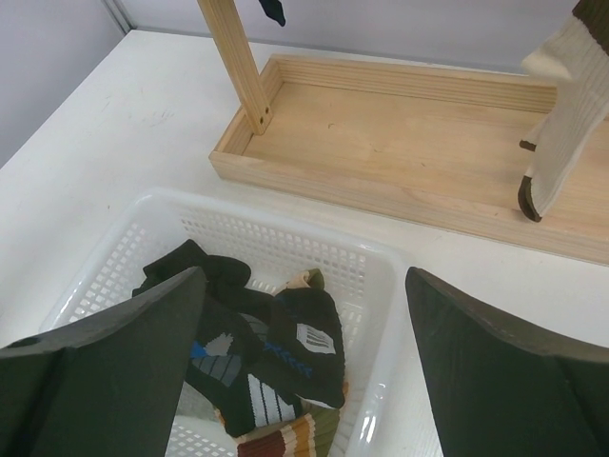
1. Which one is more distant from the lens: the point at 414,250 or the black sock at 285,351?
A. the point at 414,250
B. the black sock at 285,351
A
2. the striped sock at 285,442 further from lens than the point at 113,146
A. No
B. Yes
A
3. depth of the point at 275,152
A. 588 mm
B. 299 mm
A
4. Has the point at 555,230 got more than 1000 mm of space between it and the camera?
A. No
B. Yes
A
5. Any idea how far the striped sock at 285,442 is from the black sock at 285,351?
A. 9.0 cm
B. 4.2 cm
A
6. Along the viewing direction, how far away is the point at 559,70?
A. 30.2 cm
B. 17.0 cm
A
